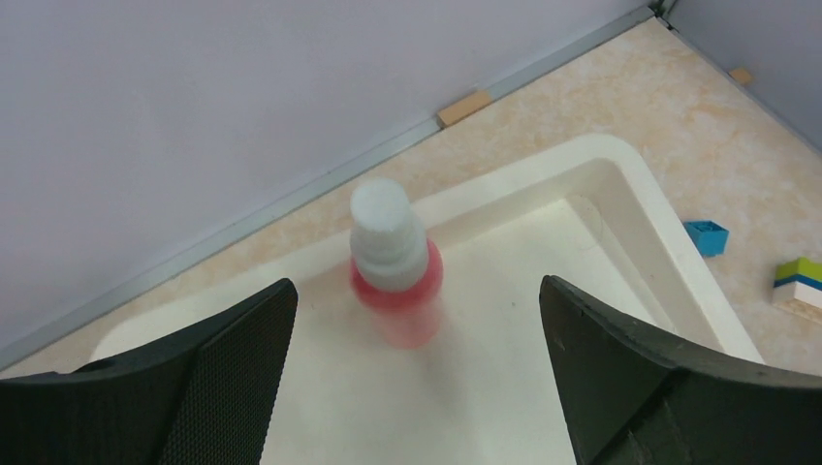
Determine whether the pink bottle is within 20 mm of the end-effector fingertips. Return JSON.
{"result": false}

